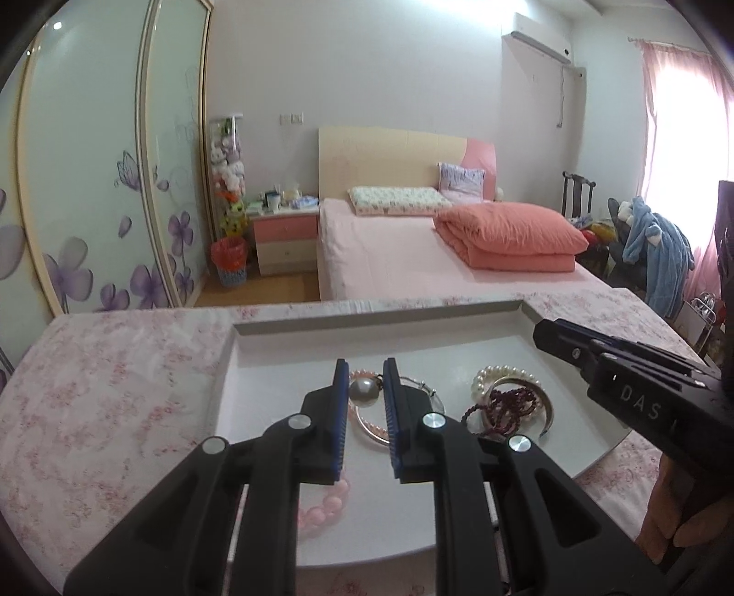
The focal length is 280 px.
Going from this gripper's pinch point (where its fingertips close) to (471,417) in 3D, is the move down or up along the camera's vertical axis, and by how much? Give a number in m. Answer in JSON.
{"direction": "down", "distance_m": 0.062}

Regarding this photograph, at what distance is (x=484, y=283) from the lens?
3.500 ft

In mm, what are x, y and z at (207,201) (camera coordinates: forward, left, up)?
(1807, 1208, 742)

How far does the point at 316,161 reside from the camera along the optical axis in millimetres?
1910

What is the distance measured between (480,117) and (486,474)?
2.598m

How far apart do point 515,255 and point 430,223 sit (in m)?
0.643

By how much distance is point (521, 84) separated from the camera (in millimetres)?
1724

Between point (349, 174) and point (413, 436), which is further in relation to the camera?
point (349, 174)

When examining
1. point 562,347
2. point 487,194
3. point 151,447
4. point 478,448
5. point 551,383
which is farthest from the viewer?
point 487,194

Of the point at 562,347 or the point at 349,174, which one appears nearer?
the point at 562,347

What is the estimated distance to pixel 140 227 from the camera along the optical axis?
1007mm

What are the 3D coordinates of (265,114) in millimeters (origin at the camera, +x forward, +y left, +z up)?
(1638, 730, 1346)

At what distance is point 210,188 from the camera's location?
1.740 meters

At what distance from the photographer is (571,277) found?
1.134 meters

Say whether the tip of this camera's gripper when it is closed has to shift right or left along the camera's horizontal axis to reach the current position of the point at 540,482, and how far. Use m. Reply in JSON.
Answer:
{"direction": "right", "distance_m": 0.045}

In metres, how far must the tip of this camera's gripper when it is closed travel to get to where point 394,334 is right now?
0.152

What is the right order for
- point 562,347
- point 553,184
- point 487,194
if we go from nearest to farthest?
point 562,347 < point 487,194 < point 553,184

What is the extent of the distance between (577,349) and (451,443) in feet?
0.311

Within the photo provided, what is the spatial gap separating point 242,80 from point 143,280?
1570mm

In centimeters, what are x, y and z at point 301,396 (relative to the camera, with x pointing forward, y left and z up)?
(22.0, 5.3, -8.1)

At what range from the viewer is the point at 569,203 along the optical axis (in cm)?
199.7

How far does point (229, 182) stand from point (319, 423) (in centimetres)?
202.3

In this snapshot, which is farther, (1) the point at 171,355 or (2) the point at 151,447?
(1) the point at 171,355

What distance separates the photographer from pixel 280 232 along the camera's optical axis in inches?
70.65

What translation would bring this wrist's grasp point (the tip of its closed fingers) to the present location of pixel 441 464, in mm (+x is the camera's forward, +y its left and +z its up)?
(-70, -19, -7)

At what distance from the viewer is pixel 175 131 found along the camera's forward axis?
1182mm

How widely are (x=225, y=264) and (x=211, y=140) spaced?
0.918 meters
